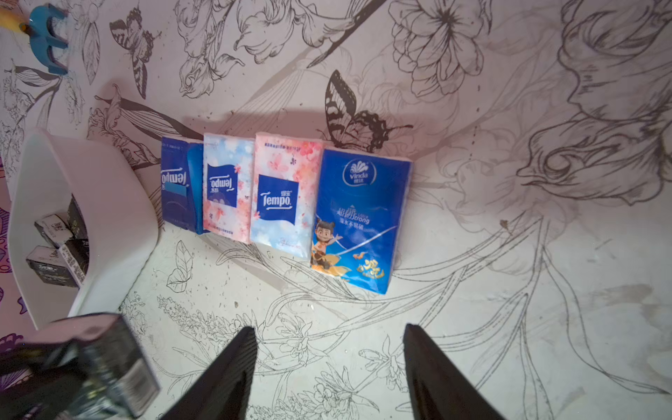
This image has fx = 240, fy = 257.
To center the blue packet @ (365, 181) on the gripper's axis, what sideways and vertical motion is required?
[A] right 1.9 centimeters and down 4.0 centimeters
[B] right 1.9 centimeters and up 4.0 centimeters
[B] right 1.9 centimeters and up 4.0 centimeters
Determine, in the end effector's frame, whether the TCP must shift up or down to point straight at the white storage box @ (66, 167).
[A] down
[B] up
[B] up
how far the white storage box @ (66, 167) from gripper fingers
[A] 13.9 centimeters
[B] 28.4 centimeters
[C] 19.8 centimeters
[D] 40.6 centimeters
[B] 28.4 centimeters
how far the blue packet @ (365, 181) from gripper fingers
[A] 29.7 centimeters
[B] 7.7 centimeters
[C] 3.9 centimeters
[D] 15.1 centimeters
[B] 7.7 centimeters
